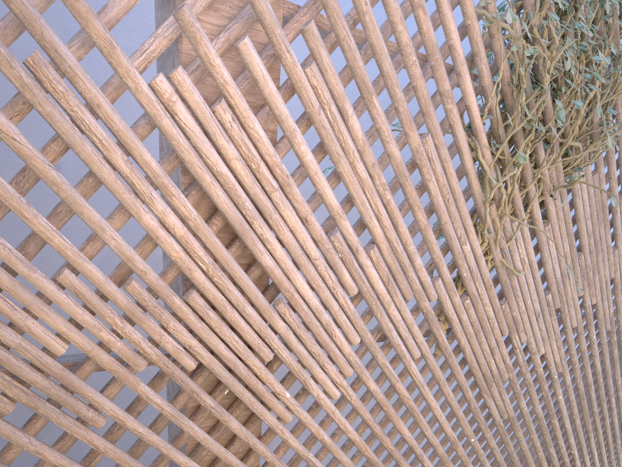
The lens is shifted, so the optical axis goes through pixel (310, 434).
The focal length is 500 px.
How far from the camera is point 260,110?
1.15 meters

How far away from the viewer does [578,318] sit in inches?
90.6

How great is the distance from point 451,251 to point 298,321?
2.10ft

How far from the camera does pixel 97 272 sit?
1.01 m

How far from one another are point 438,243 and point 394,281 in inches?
85.0

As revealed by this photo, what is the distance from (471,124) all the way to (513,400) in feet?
4.07

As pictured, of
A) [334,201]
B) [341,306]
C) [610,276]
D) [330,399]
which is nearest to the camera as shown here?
[334,201]

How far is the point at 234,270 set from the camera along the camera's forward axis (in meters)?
1.18

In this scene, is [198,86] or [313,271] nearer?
[198,86]

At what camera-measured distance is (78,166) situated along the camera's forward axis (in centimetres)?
221

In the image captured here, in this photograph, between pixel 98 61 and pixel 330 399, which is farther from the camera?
pixel 330 399

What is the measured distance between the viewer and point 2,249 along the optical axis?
0.90 metres

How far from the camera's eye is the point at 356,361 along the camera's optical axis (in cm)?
154

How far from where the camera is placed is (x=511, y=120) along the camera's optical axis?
148 cm

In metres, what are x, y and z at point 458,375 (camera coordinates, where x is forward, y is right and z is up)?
(1.90, 0.56, 0.22)

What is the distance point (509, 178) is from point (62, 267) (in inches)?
55.9

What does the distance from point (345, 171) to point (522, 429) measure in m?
1.70

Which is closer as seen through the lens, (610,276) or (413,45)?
(413,45)

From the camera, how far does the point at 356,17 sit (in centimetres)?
119

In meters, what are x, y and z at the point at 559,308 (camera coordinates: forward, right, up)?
(2.20, 1.09, 0.55)

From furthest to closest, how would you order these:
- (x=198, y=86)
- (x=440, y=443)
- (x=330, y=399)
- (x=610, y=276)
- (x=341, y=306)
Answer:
(x=330, y=399) → (x=610, y=276) → (x=440, y=443) → (x=341, y=306) → (x=198, y=86)

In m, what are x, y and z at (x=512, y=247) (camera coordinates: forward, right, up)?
(1.80, 0.73, 0.67)

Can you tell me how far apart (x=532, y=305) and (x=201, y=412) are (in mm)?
1449
